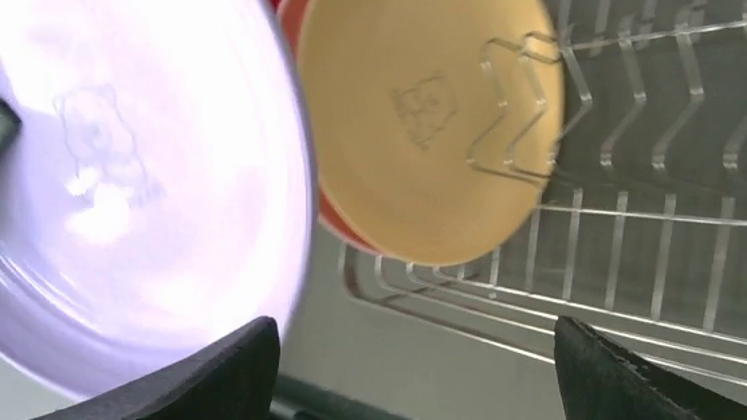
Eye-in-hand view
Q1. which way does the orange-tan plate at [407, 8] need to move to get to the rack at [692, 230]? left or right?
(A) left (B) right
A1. B

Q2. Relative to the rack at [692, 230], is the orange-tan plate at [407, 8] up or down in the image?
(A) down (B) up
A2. B

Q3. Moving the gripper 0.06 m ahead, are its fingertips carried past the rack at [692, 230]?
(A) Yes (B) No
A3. B

